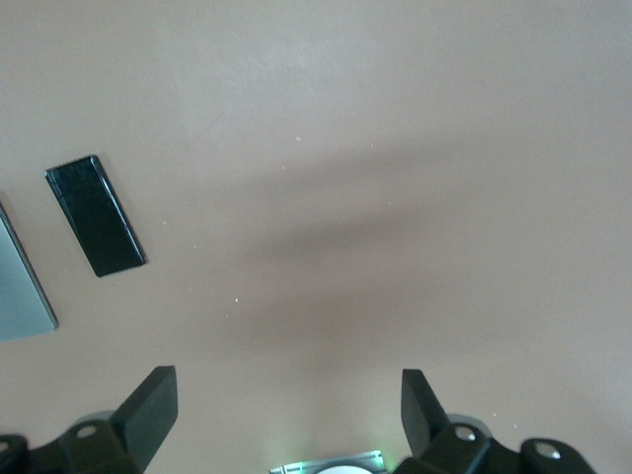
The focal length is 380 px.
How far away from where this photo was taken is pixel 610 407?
2.059 feet

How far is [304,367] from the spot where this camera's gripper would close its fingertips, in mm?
452

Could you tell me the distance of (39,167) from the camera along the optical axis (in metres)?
0.493

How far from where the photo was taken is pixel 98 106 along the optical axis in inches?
18.52

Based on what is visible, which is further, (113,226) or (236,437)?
(236,437)

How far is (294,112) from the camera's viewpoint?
0.476 meters

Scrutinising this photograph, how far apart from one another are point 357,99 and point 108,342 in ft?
1.654

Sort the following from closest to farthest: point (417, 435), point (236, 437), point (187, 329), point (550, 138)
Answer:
point (417, 435)
point (550, 138)
point (187, 329)
point (236, 437)

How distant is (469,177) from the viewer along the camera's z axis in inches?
19.91

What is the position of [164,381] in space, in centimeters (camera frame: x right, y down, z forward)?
(-5.5, 5.2, 13.7)

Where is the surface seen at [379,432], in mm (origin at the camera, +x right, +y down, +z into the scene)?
(102, 324, 636)

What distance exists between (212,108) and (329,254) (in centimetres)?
24.3

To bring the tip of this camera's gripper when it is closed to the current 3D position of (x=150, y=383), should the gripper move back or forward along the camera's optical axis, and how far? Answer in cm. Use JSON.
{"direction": "back", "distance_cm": 3.1}

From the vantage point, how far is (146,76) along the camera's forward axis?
18.13 inches

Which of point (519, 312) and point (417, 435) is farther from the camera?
point (519, 312)

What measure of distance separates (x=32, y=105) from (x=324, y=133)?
0.364 meters

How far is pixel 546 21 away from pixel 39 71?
23.98 inches

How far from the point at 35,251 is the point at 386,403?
57.2 centimetres

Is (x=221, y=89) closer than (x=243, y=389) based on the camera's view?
Yes

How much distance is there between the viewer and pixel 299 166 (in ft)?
1.632

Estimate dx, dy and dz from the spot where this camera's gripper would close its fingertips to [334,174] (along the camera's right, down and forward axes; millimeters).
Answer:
(31, -144, 338)

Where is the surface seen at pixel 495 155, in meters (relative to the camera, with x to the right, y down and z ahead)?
(0.231, -0.109, 0.497)

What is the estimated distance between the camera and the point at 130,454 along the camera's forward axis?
4.48 inches

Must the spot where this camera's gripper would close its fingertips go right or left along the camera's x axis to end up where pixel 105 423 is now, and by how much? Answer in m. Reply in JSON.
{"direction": "left", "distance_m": 0.051}

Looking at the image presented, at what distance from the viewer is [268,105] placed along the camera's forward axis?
47.3cm

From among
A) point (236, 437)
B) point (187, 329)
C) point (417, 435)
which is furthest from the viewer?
point (236, 437)

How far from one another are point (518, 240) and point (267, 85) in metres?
0.399
